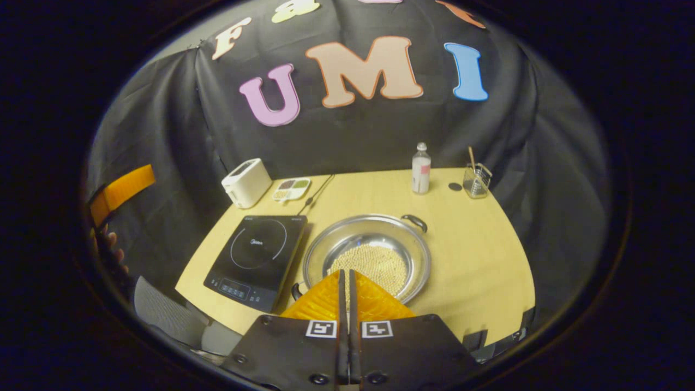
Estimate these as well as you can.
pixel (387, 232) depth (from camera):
413 mm
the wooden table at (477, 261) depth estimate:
318 mm
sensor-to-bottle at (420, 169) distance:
517 mm
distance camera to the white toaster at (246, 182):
646 mm
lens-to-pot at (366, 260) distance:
408 mm
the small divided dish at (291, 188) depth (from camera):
737 mm
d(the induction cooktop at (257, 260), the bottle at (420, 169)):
566 mm
